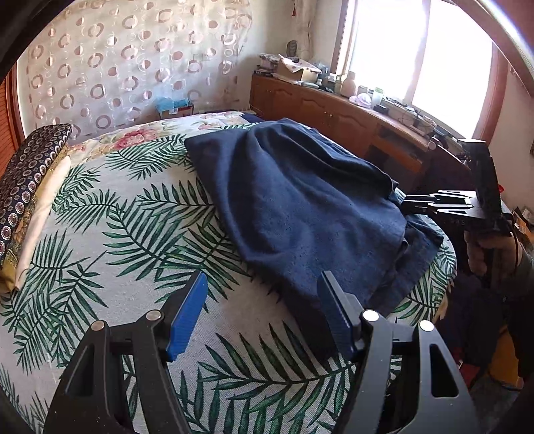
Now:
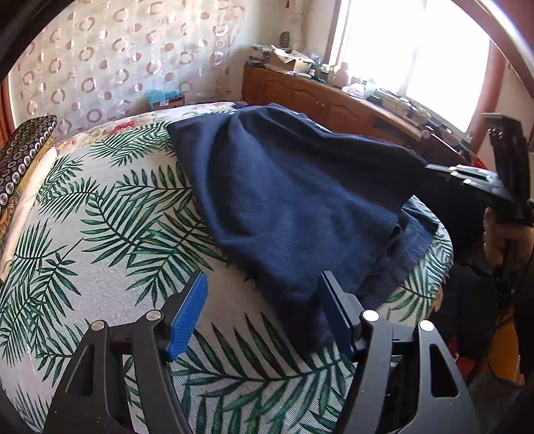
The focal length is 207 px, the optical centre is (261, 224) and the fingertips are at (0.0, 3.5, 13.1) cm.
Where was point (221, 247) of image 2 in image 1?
[245, 263]
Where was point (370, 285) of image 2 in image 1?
[380, 297]
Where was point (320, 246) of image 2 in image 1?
[337, 262]
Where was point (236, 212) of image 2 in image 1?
[259, 230]
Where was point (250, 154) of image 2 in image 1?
[269, 173]
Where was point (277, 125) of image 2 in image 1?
[293, 142]
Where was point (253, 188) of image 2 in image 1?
[273, 206]
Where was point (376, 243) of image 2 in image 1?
[385, 258]
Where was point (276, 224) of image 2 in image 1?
[297, 242]
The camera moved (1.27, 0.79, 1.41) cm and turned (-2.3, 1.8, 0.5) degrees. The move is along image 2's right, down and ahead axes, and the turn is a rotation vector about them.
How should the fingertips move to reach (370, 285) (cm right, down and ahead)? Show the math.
Match in image 1: (380, 297)
Lens distortion: too large to triangulate
Depth by eye ≈ 14.7 cm
Right of the camera ≈ 8.9 cm
Down from the camera ≈ 5.0 cm
From the fingertips = (right, down, depth) − fingertips = (8.9, 5.0, 14.7) − (0.0, 3.5, 13.1) = (8.9, 1.5, 1.6) cm
Would closing now pinch that exact spot? no
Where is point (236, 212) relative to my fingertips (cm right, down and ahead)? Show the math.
Match in image 1: (259, 230)
Lens distortion: small
With the camera's turn undone = (259, 230) rotated by (2.3, -1.8, -0.5) degrees = (253, 222)
Parallax in x = 253 − 236 = 17 px
Pixels from centre = 253 − 261 = -8 px
Depth = (focal length × move right − pixels from centre × move ahead) ÷ parallax = (207 × 1.27 − (-8) × 1.41) ÷ 17 = (262.89 − (-11.28)) ÷ 17 = 274.17 ÷ 17 = 16.1 cm
Right of the camera = (x − centre x) × depth ÷ focal length = (236 − 261) × 16.1 ÷ 207 = -1.9 cm
Down from the camera = (y − centre y) × depth ÷ focal length = (212 − 224) × 16.1 ÷ 207 = -0.9 cm
From the fingertips = (right, down, depth) − fingertips = (-1.9, -0.9, 16.1) − (0.0, 3.5, 13.1) = (-1.9, -4.4, 3.0) cm
Would closing now pinch that exact spot? no
